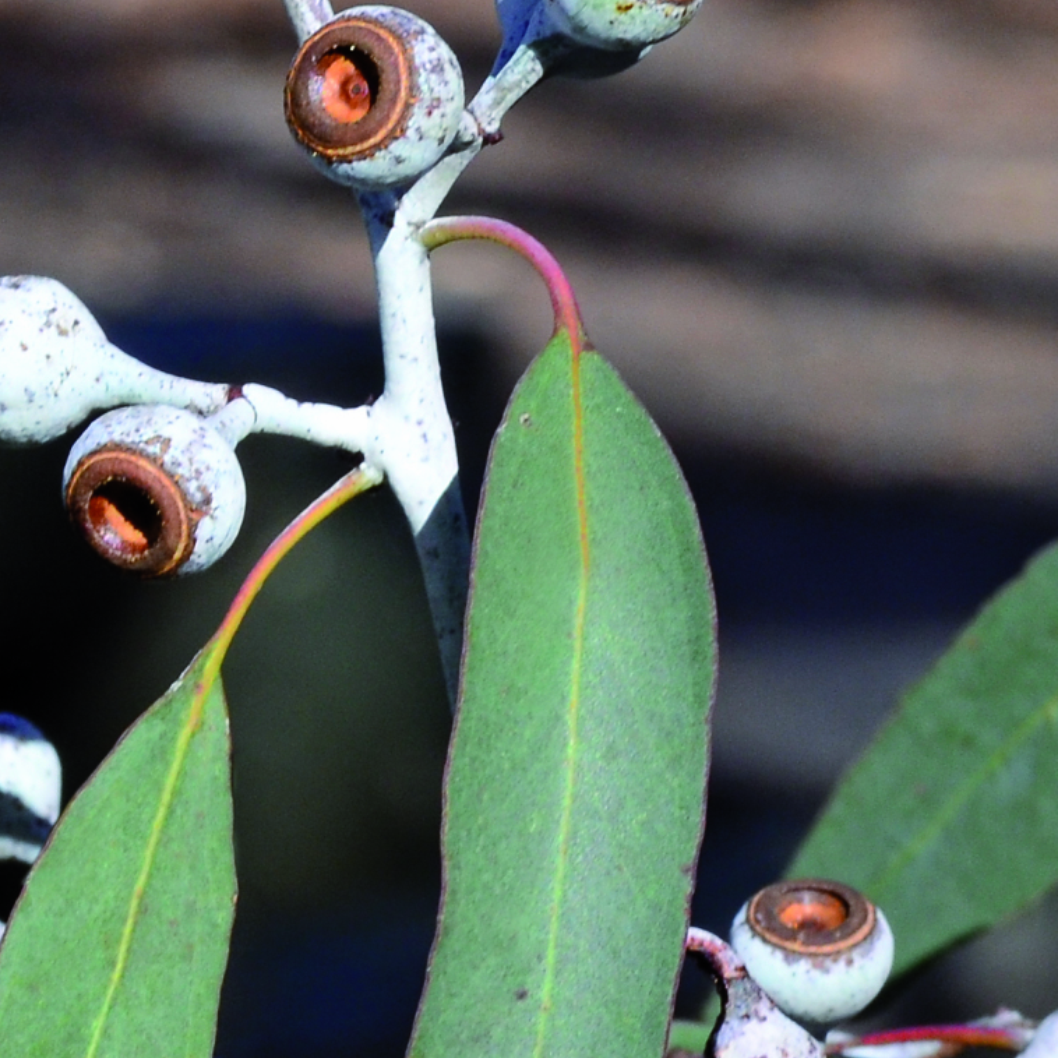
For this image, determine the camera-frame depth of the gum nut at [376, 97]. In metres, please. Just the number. 0.212
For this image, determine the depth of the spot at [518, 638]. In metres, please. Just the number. 0.230
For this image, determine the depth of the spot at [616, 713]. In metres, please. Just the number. 0.231
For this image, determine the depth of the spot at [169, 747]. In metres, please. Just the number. 0.239
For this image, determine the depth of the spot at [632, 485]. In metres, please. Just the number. 0.238
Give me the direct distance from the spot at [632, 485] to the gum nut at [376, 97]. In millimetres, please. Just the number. 39
